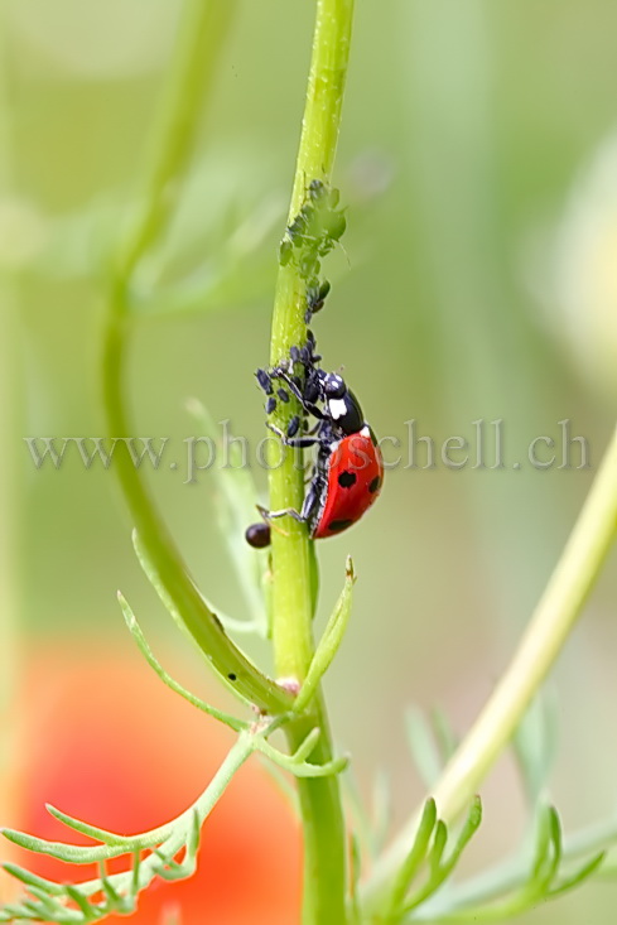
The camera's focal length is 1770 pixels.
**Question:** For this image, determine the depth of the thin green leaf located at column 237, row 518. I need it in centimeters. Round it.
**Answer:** 8 centimeters

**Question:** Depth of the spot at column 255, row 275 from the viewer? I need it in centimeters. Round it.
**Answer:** 9 centimeters

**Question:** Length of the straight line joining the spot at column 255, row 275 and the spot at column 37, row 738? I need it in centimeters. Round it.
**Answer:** 3 centimeters

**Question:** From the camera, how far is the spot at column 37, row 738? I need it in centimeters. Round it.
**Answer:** 10 centimeters

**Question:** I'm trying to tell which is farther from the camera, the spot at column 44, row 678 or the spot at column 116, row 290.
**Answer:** The spot at column 44, row 678

